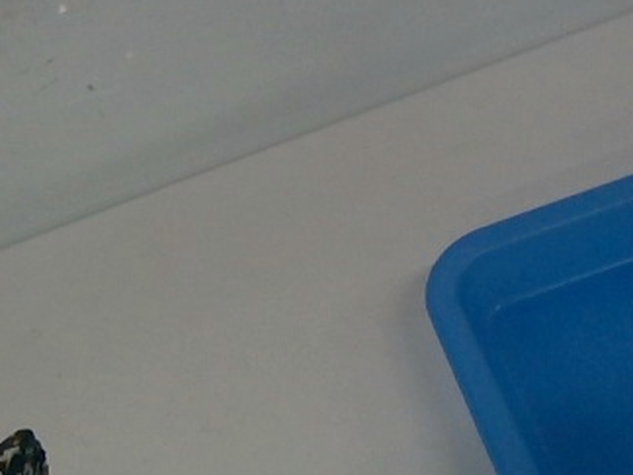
**Question:** how far left or right do the fingers have to go to be in line with the blue tray
Round it.
**Answer:** 12 centimeters to the right

**Question:** Question for the scene: gripper goes 12 centimeters ahead in its facing direction — is the blue tray still beyond it?
**Answer:** yes

